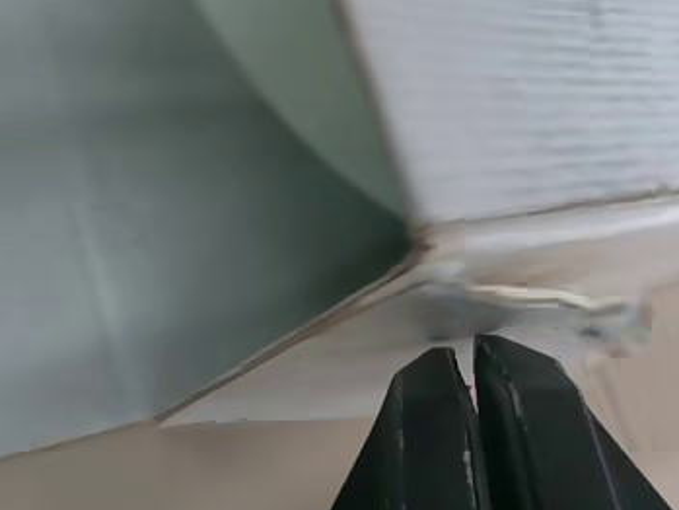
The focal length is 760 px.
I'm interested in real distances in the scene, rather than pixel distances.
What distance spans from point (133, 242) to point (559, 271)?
0.08 metres

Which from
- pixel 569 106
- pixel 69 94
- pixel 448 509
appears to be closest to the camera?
pixel 448 509

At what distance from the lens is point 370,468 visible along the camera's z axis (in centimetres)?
7.0

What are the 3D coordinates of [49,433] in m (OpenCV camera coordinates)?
(-0.045, 0.028, 0.122)

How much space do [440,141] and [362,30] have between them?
0.01 meters

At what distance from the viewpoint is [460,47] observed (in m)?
0.08

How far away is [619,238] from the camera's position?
8.8 cm

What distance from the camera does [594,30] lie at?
94mm

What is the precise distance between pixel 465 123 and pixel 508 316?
3.8cm

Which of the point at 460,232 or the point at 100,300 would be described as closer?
the point at 460,232

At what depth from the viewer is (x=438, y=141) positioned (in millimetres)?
74

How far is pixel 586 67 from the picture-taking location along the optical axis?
0.09m

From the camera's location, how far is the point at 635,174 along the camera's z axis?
3.48 inches

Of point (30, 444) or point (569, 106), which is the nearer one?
point (569, 106)

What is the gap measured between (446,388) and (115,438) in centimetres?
6.8

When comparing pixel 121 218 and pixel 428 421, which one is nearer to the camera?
pixel 428 421

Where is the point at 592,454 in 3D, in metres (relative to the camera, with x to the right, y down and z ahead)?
(0.024, 0.019, 0.068)

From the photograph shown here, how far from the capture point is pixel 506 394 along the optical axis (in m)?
0.08

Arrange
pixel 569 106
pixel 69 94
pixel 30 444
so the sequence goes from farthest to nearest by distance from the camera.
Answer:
pixel 69 94
pixel 30 444
pixel 569 106

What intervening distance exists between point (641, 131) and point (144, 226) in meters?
0.09

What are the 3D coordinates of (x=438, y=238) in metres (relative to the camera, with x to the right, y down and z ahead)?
(0.009, -0.001, 0.070)

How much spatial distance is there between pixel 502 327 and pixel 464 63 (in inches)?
1.72

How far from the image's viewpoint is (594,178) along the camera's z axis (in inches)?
3.31
